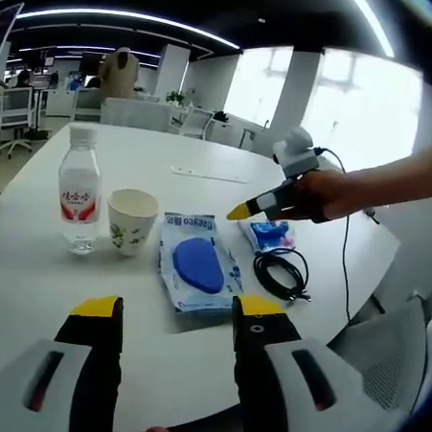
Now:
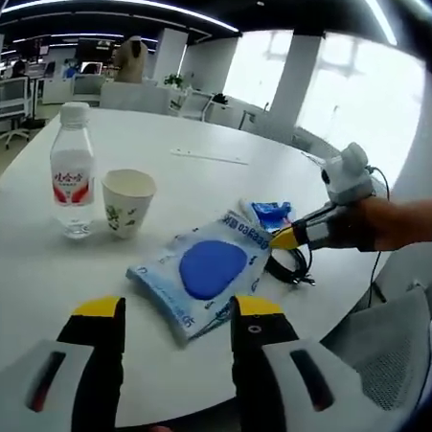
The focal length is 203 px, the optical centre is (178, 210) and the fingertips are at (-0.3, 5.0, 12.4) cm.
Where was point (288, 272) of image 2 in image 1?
[285, 289]
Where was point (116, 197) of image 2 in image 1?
[121, 217]
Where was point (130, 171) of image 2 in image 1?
[134, 192]
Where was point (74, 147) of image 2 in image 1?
[81, 166]
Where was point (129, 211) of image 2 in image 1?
[133, 230]
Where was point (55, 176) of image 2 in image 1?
[63, 194]
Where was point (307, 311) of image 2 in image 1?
[304, 324]
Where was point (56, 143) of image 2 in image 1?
[64, 162]
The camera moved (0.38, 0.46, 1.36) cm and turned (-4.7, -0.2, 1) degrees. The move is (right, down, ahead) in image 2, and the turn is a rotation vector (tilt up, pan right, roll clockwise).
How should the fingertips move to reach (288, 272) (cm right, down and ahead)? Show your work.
In image 1: (285, 289)
Lens distortion: too large to triangulate
Estimated depth ≈ 28.3 cm
Right of the camera ≈ 18.0 cm
Down from the camera ≈ 10.1 cm
From the fingertips = (right, down, depth) - fingertips = (18.0, 10.1, 28.3) - (-0.3, 5.0, 12.4) = (18.3, 5.1, 15.9) cm
Between the fingers? no
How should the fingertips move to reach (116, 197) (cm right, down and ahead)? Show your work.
In image 1: (121, 217)
Lens distortion: small
Corrected for the turn = (121, 217) rotated by (4.7, 0.2, -1) degrees = (122, 201)
Shift in x = 122 - 116 = 6 px, too small to triangulate
Estimated depth ≈ 23.5 cm
Right of the camera ≈ -7.4 cm
Down from the camera ≈ -1.5 cm
From the fingertips = (right, down, depth) - fingertips = (-7.4, -1.5, 23.5) - (-0.3, 5.0, 12.4) = (-7.1, -6.5, 11.1) cm
Between the fingers? no
